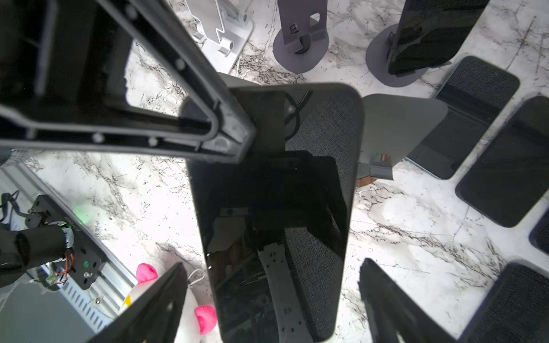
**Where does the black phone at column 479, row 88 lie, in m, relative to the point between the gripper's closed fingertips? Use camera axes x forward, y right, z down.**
(0.150, 0.273, -0.141)

